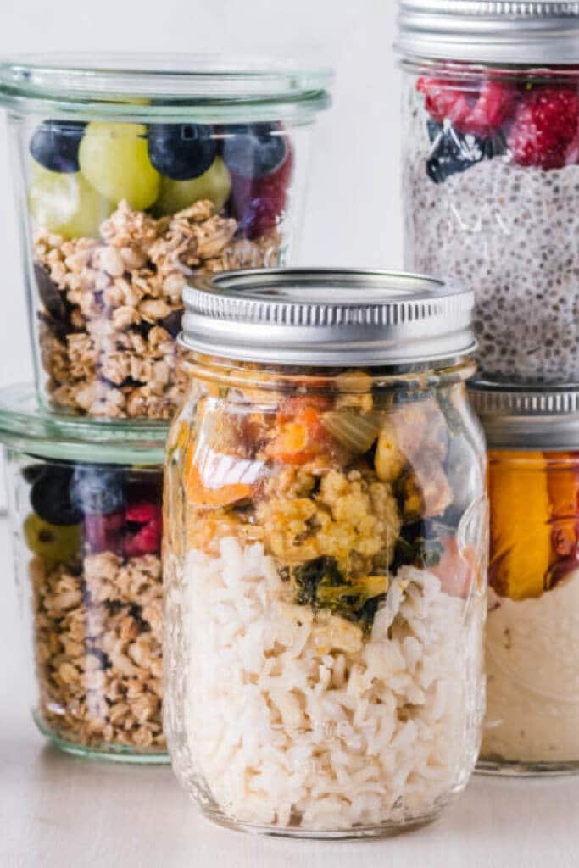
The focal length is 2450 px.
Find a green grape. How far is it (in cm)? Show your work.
Pixel: (119, 164)
Opposite edges: (91, 123), (149, 206)
Apparent size = √((149 − 91)² + (206 − 123)²) = 101 px
Real size ≈ 2.6 cm
Depth = focal length × real size / apparent size = 2450 × 2.6 / 101 = 63.1 cm
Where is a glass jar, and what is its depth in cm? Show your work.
Pixel: (324, 551)
Opposite edges: (324, 833), (328, 274)
Apparent size = √((328 − 324)² + (833 − 274)²) = 559 px
Real size ≈ 13.6 cm
Depth = focal length × real size / apparent size = 2450 × 13.6 / 559 = 59.6 cm
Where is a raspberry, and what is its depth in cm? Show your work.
Pixel: (469, 106)
Opposite edges: (425, 99), (511, 112)
Apparent size = √((511 − 425)² + (112 − 99)²) = 87 px
Real size ≈ 2.3 cm
Depth = focal length × real size / apparent size = 2450 × 2.3 / 87 = 64.8 cm
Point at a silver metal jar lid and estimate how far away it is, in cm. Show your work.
Pixel: (327, 318)
Opposite edges: (186, 313), (470, 320)
Apparent size = √((470 − 186)² + (320 − 313)²) = 284 px
Real size ≈ 6.8 cm
Depth = focal length × real size / apparent size = 2450 × 6.8 / 284 = 58.7 cm
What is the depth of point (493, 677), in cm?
64.4
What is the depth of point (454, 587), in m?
0.608
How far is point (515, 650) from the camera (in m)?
0.640
